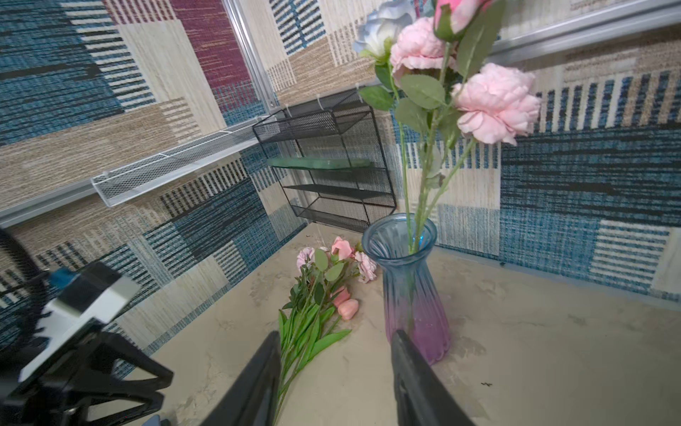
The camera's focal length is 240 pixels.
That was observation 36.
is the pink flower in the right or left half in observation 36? right
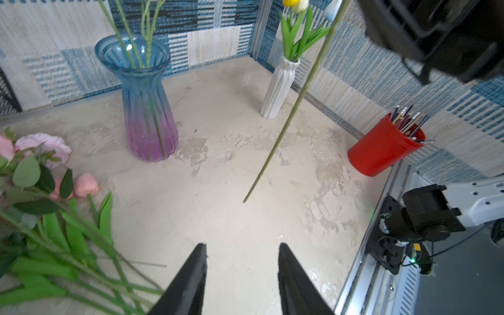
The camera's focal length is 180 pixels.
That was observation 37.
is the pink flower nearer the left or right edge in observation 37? left
